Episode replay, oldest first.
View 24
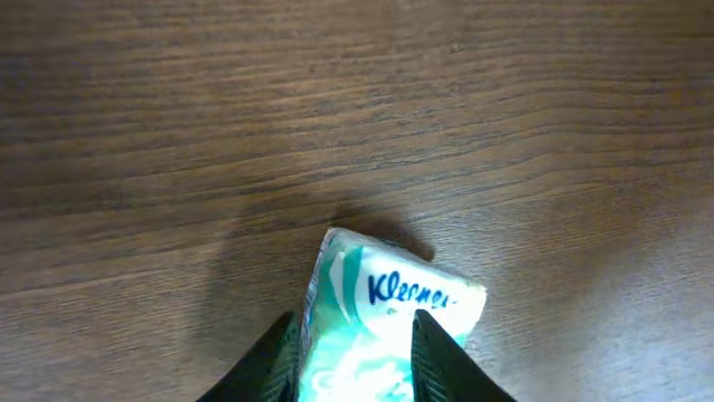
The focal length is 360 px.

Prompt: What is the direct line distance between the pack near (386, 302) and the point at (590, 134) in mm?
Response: 113 mm

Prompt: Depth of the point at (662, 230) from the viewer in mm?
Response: 168 mm

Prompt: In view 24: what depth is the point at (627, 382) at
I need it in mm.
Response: 185 mm

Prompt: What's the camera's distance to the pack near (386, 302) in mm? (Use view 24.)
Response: 100 mm

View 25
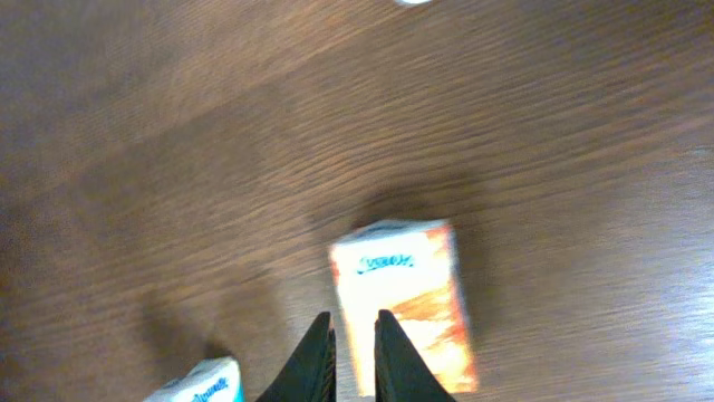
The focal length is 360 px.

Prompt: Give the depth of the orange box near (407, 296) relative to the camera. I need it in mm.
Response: 156 mm

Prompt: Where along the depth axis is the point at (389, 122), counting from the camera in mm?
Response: 181 mm

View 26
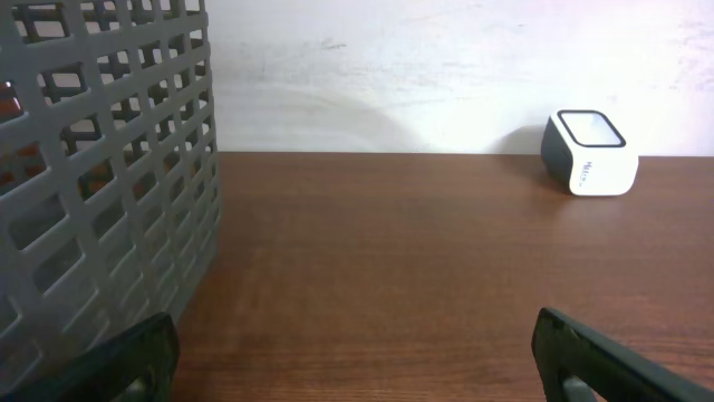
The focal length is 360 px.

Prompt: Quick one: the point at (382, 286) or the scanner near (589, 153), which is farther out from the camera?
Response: the scanner near (589, 153)

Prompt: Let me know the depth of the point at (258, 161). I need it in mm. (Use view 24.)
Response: 117 mm

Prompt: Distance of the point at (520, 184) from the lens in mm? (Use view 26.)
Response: 529 mm

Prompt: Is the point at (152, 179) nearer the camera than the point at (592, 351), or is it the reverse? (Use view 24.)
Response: the point at (152, 179)

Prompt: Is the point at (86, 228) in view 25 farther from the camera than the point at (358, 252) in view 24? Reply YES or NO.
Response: YES

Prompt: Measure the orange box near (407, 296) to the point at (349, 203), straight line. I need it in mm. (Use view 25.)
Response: 58 mm

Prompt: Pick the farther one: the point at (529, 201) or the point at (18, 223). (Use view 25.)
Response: the point at (18, 223)

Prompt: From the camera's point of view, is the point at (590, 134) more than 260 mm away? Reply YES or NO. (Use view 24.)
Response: NO

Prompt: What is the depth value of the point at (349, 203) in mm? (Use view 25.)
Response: 190 mm

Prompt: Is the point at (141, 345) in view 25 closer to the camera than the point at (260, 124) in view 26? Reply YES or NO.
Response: YES

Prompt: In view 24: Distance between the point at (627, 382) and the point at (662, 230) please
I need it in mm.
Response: 82 mm

